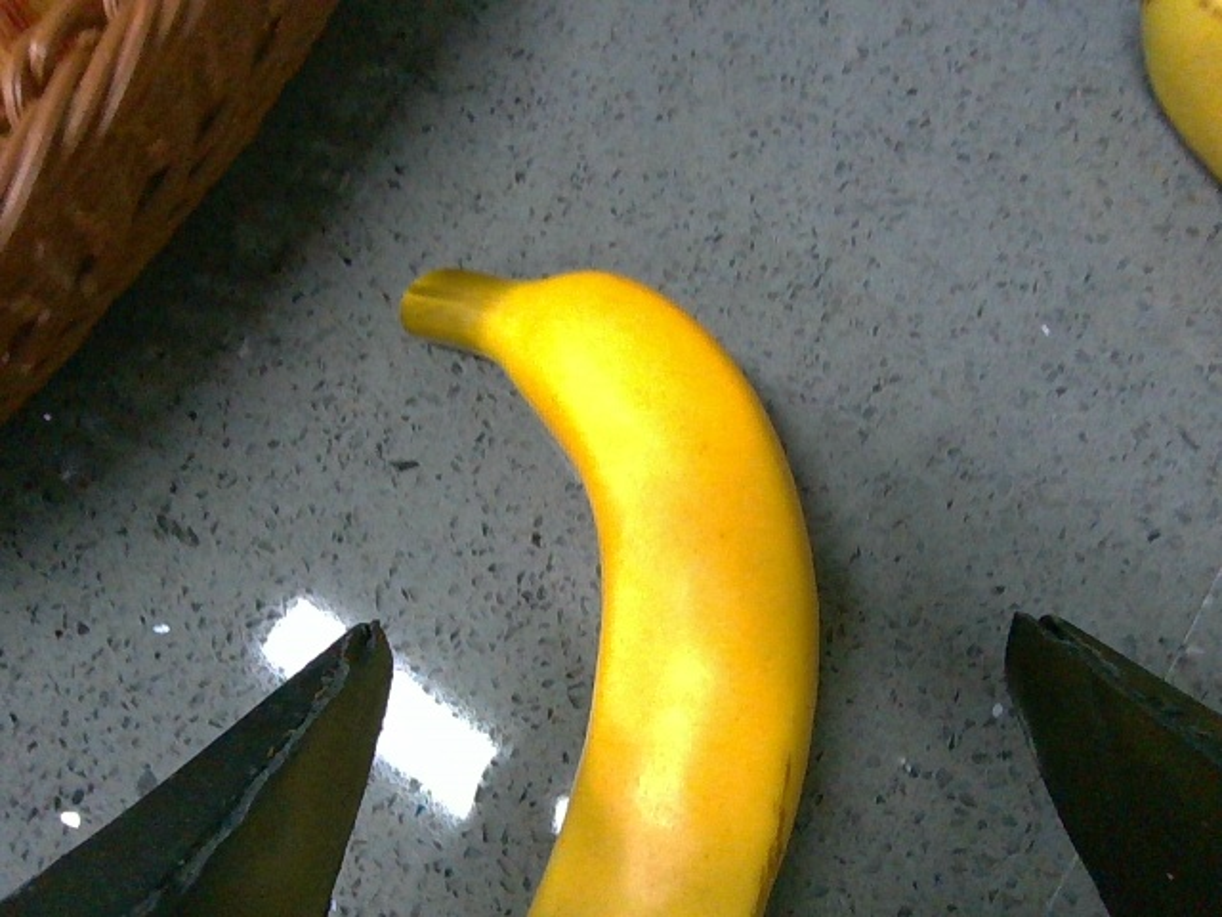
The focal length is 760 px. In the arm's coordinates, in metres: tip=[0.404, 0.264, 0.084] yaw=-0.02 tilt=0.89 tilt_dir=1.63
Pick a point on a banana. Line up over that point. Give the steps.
Banana: at (688, 633)
Spot straight below the gripper: (673, 653)
Error right in the picture ≈ 0.002 m
Error up in the picture ≈ 0.002 m
Picture right, in the arm's axes = (cos(yaw), sin(yaw)) = (cos(-0.02), sin(-0.02)) = (1.000, -0.020)
Picture up, in the arm's axes = (-sin(yaw), cos(yaw)) = (0.020, 1.000)
Move = error right × picture right + error up × picture up = 0.002 × (1.000, -0.020) + 0.002 × (0.020, 1.000) = (0.002, 0.002) m
Target = tip + move = (0.404, 0.264) + (0.002, 0.002) = (0.406, 0.266) m
Length of the move = √(0.002² + 0.002²) = 0.003 m
Lined up already (within 0.02 m)? 0.003 < 0.02, so yes
